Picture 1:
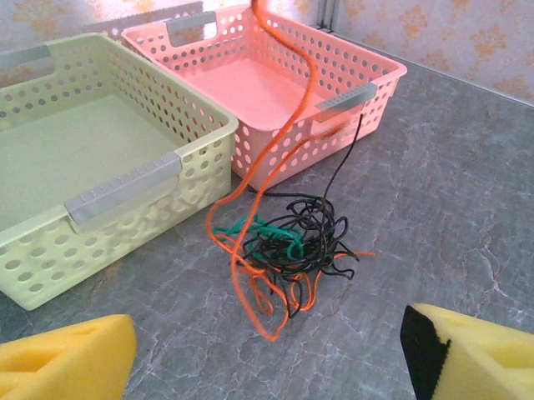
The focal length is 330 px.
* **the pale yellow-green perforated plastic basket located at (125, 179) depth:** 218 millimeters
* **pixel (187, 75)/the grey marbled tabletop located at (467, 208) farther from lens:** pixel (187, 75)
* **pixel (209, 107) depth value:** 291 millimeters
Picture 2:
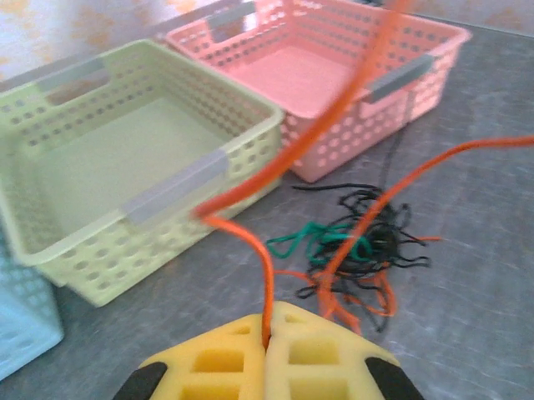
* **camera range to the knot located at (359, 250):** 241 millimeters
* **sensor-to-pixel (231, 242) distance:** 285 millimeters
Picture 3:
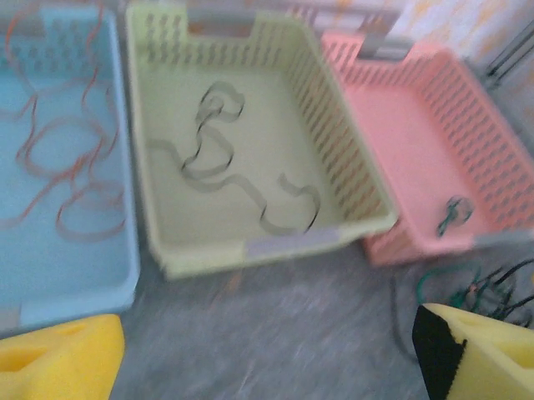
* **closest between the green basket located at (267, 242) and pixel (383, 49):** the green basket located at (267, 242)
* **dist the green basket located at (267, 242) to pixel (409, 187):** 262 millimeters
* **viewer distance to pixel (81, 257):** 282 millimeters
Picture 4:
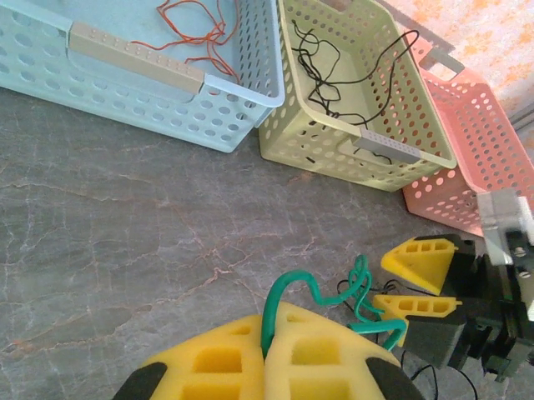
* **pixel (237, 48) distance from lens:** 375 millimeters
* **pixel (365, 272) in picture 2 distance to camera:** 236 millimeters
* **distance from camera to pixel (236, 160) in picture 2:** 256 millimeters
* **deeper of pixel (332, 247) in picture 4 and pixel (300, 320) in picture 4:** pixel (332, 247) in picture 4
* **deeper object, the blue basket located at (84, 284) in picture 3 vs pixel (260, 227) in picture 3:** pixel (260, 227) in picture 3
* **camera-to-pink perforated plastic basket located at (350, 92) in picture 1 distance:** 310 millimeters
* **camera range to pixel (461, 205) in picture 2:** 276 millimeters
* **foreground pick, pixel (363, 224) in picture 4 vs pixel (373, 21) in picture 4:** pixel (363, 224) in picture 4
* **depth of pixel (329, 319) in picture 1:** 239 millimeters
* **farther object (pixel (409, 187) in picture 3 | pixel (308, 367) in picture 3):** pixel (409, 187) in picture 3
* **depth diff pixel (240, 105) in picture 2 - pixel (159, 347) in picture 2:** 79 millimeters
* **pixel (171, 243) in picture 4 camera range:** 243 millimeters
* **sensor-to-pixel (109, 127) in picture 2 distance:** 439 millimeters
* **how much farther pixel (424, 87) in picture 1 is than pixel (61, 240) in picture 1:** 282 millimeters
